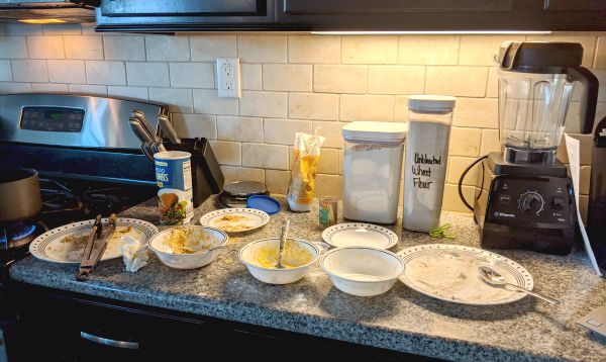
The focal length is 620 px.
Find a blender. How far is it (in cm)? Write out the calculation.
Pixel: (532, 149)
Endpoints: (518, 248), (548, 43)
Span in pixels = √((548 − 518)² + (248 − 43)²) = 207 px
Actual span ≈ 42.2 cm
Depth = focal length × actual span / span in pixels = 620 × 42.2 / 207 = 126.4 cm
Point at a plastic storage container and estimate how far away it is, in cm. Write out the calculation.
Pixel: (426, 160)
Endpoints: (419, 231), (432, 96)
Span in pixels = √((432 − 419)² + (231 − 96)²) = 136 px
Actual span ≈ 29.1 cm
Depth = focal length × actual span / span in pixels = 620 × 29.1 / 136 = 132.7 cm
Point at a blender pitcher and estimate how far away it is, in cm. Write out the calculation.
Pixel: (540, 97)
Endpoints: (524, 162), (553, 42)
Span in pixels = √((553 − 524)² + (162 − 42)²) = 123 px
Actual span ≈ 26.7 cm
Depth = focal length × actual span / span in pixels = 620 × 26.7 / 123 = 134.6 cm
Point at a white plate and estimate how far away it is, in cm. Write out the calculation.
Pixel: (462, 274)
Endpoints: (397, 254), (533, 286)
Span in pixels = √((533 − 397)² + (286 − 254)²) = 140 px
Actual span ≈ 26.7 cm
Depth = focal length × actual span / span in pixels = 620 × 26.7 / 140 = 118.2 cm
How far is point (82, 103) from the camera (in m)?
1.73
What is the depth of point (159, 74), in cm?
169.0
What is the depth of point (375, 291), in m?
1.10
